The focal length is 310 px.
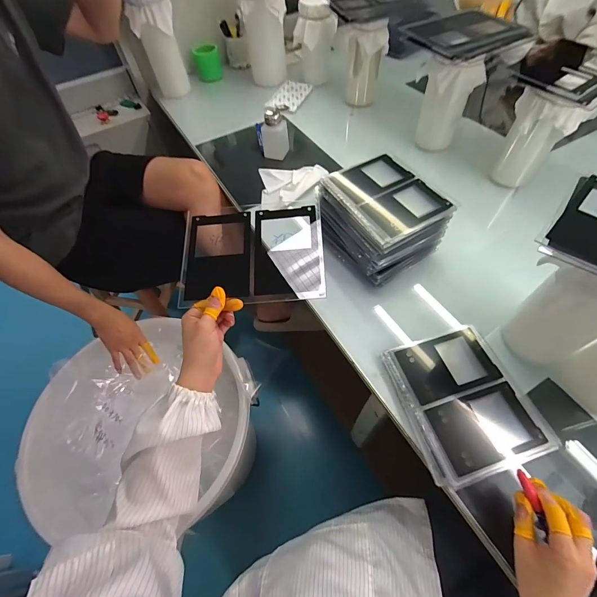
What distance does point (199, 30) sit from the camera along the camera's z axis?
1077 mm

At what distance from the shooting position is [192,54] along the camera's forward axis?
108.6cm

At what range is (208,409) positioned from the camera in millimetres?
386

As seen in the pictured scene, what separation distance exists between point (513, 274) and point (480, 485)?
598mm

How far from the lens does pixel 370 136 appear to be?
42.79 inches

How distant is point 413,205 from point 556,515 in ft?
1.528

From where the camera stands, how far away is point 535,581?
13.24 inches

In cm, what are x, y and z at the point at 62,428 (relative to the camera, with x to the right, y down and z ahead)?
(-57.4, 31.7, 76.4)

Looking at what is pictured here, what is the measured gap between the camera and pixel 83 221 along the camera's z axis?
779 mm

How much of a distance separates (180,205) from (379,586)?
825mm

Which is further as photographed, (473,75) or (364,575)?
(473,75)

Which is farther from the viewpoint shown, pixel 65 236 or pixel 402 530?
pixel 65 236

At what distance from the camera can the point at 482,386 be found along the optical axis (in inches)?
19.01

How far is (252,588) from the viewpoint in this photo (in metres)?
0.430

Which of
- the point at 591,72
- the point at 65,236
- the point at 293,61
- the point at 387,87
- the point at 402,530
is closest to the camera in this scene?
the point at 402,530

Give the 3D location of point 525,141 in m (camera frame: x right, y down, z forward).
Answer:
(0.475, -0.330, 0.659)

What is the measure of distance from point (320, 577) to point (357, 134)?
45.46 inches

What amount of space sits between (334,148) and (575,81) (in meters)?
0.691

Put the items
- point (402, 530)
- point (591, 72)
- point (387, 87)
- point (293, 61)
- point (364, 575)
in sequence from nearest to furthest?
point (364, 575) → point (402, 530) → point (591, 72) → point (387, 87) → point (293, 61)

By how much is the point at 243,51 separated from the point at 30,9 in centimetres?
66.4

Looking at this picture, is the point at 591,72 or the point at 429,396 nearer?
the point at 429,396

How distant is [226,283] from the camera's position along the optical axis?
762mm

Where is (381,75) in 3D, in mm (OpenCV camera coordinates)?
(263, -706, 998)
